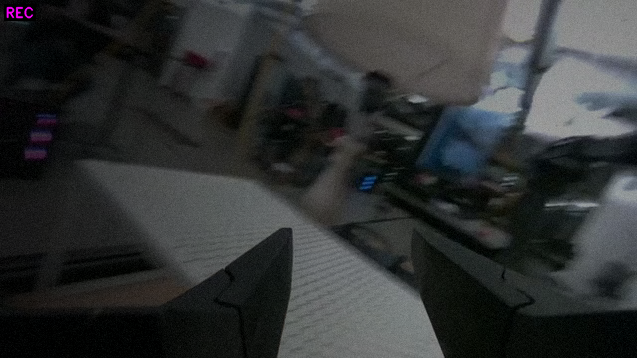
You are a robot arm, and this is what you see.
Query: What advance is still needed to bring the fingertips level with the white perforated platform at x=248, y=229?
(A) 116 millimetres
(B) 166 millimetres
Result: B
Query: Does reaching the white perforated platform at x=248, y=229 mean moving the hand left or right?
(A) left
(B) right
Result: A
